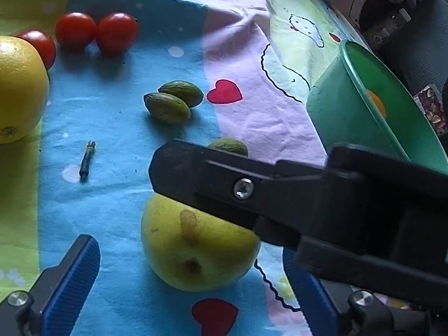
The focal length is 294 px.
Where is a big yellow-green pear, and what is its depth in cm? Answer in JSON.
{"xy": [195, 247], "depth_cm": 10.5}
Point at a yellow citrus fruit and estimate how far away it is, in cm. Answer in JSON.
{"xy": [2, 90], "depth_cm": 10.5}
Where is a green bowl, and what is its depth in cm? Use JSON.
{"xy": [338, 109], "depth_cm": 20.0}
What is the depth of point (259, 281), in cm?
15.8
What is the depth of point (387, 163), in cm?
3.6
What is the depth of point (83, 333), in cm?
11.0
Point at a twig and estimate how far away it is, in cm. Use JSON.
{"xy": [87, 160], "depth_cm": 15.2}
